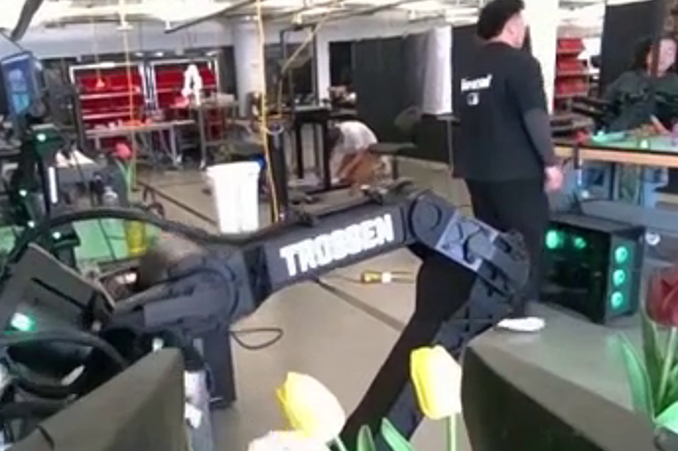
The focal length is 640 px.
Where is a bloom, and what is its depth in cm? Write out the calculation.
Position in the image: (434, 367)
Edge pixels: (435, 347), (435, 418)
Size in the image = 418 - 347 = 71 px
Real size: about 4.2 cm
Distance from the camera = focal length * real size / size in the image = 640 * 4.2 / 71 = 37.9 cm
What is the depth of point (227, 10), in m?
4.353
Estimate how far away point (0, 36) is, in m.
4.091
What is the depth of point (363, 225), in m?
0.463
